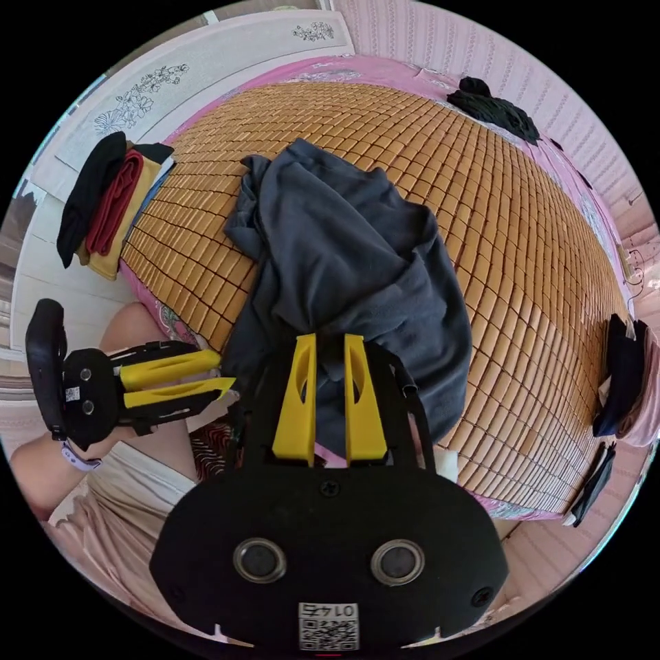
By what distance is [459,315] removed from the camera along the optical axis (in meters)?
0.16

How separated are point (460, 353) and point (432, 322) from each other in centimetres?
3.9

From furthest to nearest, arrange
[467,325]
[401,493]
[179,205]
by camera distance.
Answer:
[179,205]
[467,325]
[401,493]

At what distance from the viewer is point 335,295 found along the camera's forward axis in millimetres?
163

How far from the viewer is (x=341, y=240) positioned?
0.556ft

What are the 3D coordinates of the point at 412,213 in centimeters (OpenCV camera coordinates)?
(8.7, -13.2, 17.3)

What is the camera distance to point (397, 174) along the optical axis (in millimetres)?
199

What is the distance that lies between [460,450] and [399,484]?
181 mm

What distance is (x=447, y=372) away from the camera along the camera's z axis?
15.3 cm

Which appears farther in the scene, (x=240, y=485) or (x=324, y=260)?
(x=324, y=260)

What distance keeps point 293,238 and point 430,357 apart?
17.1 centimetres

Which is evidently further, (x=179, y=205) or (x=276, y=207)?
(x=179, y=205)

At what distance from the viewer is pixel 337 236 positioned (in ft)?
0.56

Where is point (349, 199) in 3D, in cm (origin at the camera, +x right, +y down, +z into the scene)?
(2.0, -15.0, 18.0)

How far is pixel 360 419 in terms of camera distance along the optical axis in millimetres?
69

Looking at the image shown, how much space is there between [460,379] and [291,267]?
7.37 inches

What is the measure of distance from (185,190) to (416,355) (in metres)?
0.47

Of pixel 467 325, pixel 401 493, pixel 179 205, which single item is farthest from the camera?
pixel 179 205

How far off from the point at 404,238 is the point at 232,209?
0.755ft

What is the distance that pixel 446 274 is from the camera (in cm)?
16.2

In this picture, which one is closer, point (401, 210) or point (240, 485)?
point (240, 485)

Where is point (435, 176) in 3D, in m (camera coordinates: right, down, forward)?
(0.146, -0.224, 0.191)

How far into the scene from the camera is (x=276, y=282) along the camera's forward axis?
0.559 ft
